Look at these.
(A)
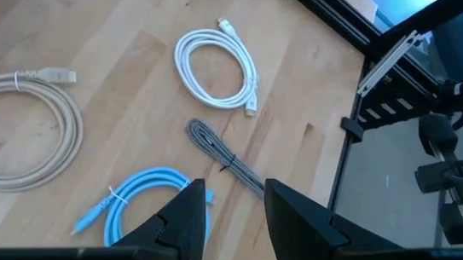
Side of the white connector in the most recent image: left.
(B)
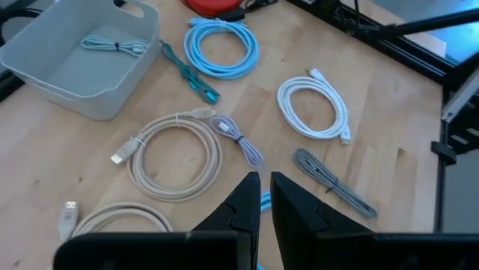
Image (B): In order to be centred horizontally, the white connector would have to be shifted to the right.
